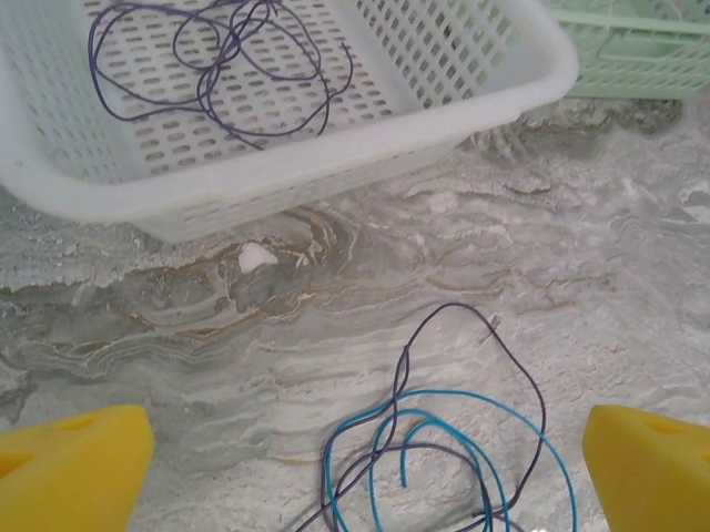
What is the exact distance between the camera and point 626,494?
0.080 metres

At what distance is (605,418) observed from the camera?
0.086 metres

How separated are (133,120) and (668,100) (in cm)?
46.4

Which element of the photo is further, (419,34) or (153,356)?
(419,34)

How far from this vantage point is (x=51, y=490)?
0.066 m

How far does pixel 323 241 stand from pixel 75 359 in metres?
0.143

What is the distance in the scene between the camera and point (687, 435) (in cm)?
7.5

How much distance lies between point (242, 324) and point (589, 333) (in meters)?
0.220

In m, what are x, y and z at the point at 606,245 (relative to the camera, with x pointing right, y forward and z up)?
(0.181, 0.319, 0.016)

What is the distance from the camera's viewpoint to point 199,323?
230 mm

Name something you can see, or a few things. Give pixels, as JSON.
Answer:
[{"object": "purple cable", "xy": [223, 78]}]

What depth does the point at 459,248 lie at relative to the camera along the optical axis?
11.32 inches

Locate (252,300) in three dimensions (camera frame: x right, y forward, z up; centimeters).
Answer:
(-6.0, 24.2, -1.9)

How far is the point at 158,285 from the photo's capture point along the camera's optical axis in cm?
23.3

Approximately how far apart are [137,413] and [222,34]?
29.9 cm

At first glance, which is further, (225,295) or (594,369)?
(594,369)

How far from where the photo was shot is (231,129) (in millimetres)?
274

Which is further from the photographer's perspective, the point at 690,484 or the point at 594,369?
the point at 594,369
